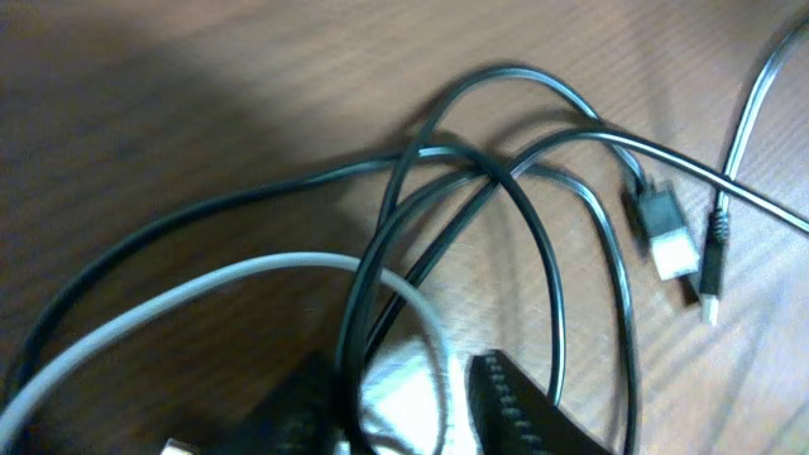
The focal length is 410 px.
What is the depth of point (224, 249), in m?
0.094
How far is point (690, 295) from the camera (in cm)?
15.9
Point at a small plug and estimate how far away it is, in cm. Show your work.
Location: (717, 233)
Endpoints: (705, 321), (720, 210)
Size in pixels = sqrt((720 - 705)^2 + (321 - 210)^2) = 112 px
True size: about 4.5 cm
Distance from the camera = focal length * true size / size in pixels = 410 * 4.5 / 112 = 16.5 cm
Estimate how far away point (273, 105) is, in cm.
9.7
